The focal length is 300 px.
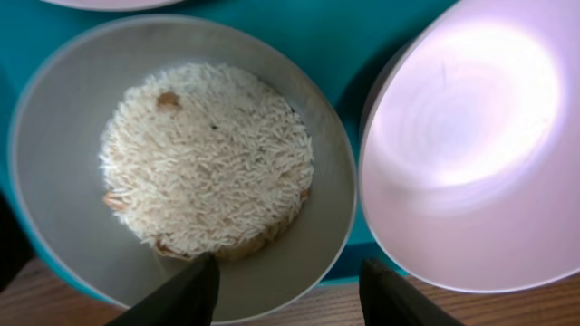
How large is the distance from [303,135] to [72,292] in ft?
0.539

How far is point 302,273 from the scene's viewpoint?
0.127 meters

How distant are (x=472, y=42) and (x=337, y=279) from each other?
0.129m

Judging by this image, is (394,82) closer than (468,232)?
Yes

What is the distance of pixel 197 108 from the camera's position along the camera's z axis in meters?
0.127

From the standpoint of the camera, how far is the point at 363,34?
0.126 meters

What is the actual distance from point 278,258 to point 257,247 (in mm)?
13

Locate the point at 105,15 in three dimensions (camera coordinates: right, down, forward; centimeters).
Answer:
(-7.7, -6.2, 12.1)

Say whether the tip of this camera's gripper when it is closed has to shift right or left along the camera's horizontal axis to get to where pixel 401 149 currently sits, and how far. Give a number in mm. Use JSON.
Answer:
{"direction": "right", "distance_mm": 52}

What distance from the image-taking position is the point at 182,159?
0.437 feet

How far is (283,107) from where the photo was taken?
128 millimetres

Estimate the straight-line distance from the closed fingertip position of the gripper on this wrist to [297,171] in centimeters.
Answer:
5.1

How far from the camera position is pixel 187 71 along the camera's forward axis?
0.123 meters

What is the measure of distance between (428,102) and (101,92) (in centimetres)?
13.7

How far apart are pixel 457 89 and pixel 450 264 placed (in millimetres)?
77

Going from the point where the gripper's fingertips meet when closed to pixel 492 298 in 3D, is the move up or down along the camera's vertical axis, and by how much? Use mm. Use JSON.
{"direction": "down", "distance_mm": 52}

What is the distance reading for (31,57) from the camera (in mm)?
128

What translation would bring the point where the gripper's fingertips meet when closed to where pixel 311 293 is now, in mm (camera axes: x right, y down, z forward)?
(13, 46, 85)

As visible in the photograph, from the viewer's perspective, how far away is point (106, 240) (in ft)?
0.430

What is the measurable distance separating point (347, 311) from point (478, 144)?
0.410ft

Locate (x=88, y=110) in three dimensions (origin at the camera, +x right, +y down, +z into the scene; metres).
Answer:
(-0.083, -0.022, 0.120)

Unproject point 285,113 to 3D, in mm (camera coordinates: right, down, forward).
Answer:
(-2, -22, 129)

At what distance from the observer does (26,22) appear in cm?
12.3

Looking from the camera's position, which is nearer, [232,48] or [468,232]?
[232,48]
